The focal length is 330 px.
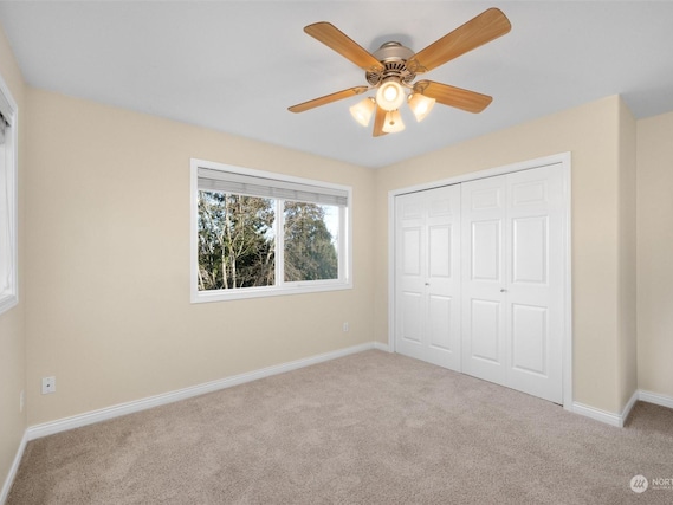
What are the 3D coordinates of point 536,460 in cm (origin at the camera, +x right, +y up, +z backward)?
(119, -123, -195)

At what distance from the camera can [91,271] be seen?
8.01 feet

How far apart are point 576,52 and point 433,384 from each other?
2.71 meters

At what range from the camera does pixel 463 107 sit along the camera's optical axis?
195cm

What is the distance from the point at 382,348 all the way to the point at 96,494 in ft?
10.2

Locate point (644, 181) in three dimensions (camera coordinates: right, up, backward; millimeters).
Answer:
(2564, 591, -2734)

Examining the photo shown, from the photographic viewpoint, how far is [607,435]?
7.25 ft

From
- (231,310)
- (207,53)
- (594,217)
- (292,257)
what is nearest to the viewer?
(207,53)

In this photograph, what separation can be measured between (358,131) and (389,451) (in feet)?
8.44

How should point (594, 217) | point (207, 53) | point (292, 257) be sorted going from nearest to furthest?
point (207, 53)
point (594, 217)
point (292, 257)

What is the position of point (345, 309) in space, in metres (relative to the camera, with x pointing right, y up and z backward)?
(0.12, -0.69, -4.03)

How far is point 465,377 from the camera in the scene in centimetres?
326

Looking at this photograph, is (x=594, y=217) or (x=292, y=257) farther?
(x=292, y=257)

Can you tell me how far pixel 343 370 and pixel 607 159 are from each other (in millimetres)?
2923

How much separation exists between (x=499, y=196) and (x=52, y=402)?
3885mm

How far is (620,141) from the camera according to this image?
7.78 ft

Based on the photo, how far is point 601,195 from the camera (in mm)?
2437

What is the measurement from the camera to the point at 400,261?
13.3 feet

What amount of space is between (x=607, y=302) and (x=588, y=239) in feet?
1.57

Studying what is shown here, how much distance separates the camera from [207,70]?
2.06 metres

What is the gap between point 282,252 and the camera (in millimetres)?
3580

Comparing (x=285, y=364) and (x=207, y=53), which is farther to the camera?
(x=285, y=364)

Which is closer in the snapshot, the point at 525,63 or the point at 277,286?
the point at 525,63
